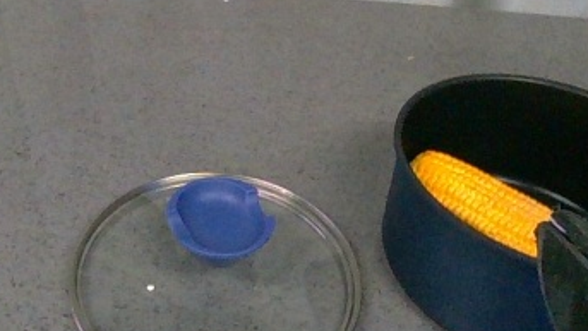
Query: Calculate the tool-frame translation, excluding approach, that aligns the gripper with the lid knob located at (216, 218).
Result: Right 0.4 cm; down 18.1 cm.
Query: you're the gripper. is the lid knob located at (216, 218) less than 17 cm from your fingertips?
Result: No.
